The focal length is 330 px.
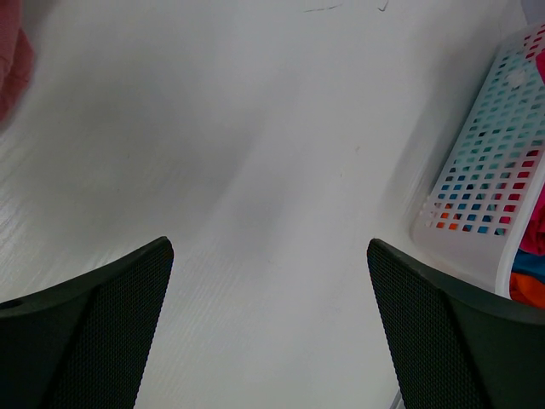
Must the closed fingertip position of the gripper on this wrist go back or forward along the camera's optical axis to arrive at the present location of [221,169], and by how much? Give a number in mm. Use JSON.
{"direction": "forward", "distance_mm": 68}

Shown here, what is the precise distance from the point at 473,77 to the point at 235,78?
29.9 centimetres

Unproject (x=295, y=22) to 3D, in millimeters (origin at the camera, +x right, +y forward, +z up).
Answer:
(15, 231, 127)

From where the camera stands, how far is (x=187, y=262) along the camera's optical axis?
214 millimetres

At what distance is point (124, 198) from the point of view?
18.7 cm

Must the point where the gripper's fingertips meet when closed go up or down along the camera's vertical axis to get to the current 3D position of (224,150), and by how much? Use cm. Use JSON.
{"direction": "up", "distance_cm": 5.3}

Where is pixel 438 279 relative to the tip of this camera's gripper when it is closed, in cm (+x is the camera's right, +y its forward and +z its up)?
(5.1, -5.3, -0.4)

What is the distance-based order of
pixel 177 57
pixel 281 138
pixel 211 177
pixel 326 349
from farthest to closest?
pixel 326 349
pixel 281 138
pixel 211 177
pixel 177 57

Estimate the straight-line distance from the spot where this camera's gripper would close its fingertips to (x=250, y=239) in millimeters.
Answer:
90

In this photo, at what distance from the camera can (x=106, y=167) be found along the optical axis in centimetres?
17.9

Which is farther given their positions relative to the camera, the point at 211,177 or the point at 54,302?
the point at 211,177

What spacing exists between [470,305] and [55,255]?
0.610ft

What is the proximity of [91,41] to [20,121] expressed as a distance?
52 mm

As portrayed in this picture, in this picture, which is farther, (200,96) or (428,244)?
(428,244)

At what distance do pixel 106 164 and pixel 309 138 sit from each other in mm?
142

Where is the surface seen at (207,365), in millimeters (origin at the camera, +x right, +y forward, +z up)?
(-47, 234, -113)

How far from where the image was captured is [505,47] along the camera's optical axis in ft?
1.22

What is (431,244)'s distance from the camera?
313mm

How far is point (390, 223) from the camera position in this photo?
32.4 cm

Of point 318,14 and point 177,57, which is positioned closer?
point 177,57

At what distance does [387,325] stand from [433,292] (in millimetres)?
43

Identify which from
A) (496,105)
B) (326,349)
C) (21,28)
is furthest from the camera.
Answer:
(496,105)

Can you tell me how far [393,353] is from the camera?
11.8cm

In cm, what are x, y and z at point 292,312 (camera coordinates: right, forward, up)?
(1.5, 27.1, -8.8)

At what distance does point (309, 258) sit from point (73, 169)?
0.18m

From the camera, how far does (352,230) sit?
296 millimetres

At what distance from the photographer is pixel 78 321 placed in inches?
3.10
